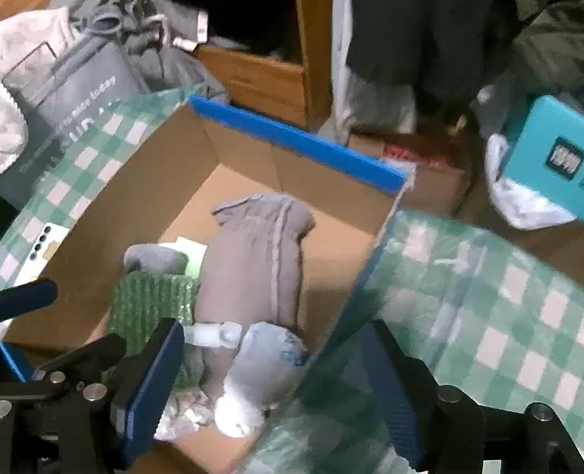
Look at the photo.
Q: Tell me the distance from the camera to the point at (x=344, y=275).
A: 13 inches
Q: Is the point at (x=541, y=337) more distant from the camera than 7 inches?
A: yes
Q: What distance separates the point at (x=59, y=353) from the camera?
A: 11 inches
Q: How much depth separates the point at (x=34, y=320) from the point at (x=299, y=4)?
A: 12 inches
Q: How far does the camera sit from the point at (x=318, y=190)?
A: 13 inches
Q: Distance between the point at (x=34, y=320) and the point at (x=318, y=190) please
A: 12 inches
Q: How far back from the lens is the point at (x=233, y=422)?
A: 9 inches
